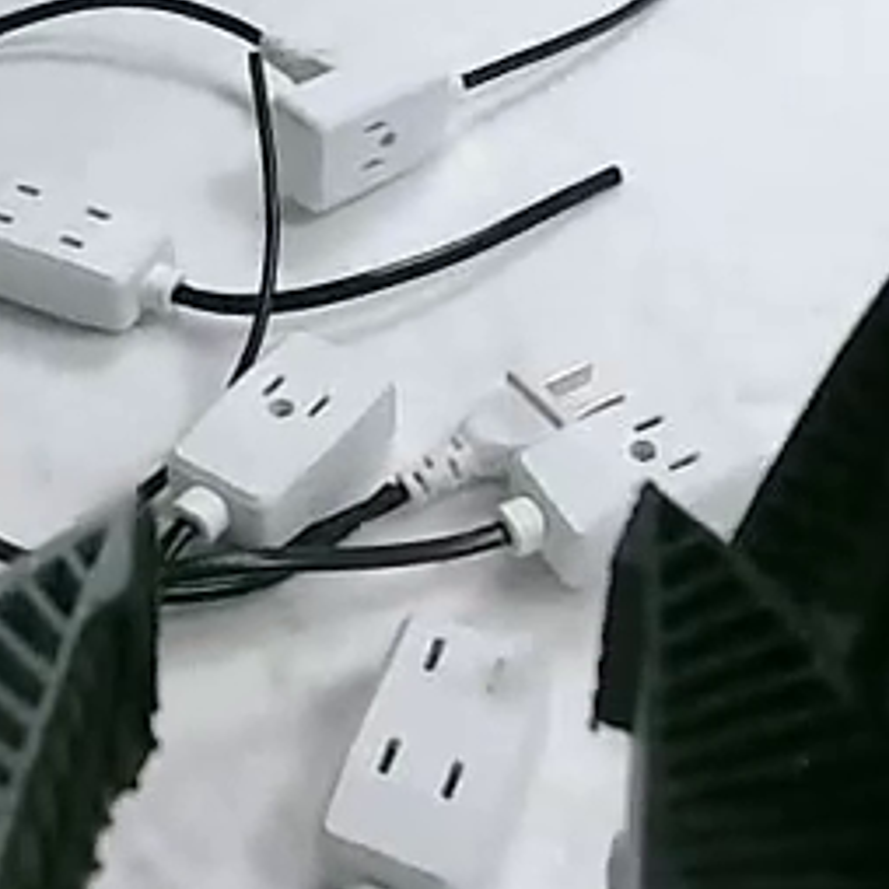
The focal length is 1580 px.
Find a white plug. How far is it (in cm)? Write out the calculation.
Pixel: (299, 432)
Edges: (228, 391), (339, 502)
Apparent size = sqrt((339 - 228)**2 + (502 - 391)**2) = 157 px
True size ~ 3.4 cm
Depth = focal length * true size / apparent size = 1580 * 3.4 / 157 = 34.2 cm
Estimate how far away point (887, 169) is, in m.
0.408
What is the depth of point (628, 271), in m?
0.389
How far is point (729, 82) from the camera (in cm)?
44.4
